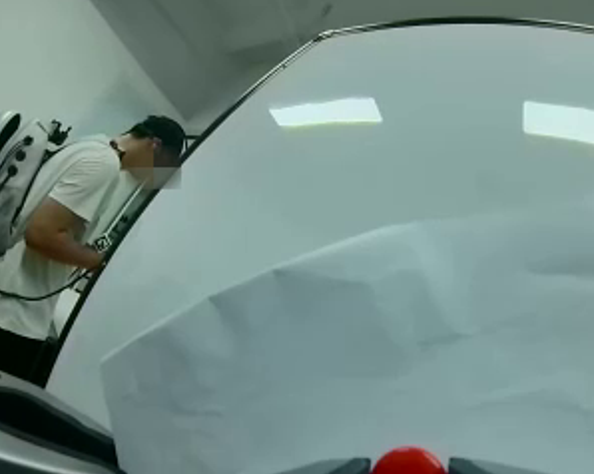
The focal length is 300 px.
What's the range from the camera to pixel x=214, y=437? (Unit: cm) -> 13 centimeters or so.
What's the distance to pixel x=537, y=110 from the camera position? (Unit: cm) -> Approximately 16 centimeters.
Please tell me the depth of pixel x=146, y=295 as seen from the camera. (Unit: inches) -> That's 10 inches.
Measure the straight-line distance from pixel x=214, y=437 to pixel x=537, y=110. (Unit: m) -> approx 0.28 meters
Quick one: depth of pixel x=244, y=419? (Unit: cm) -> Its depth is about 13 centimeters.
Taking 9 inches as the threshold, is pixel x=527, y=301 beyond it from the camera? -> No
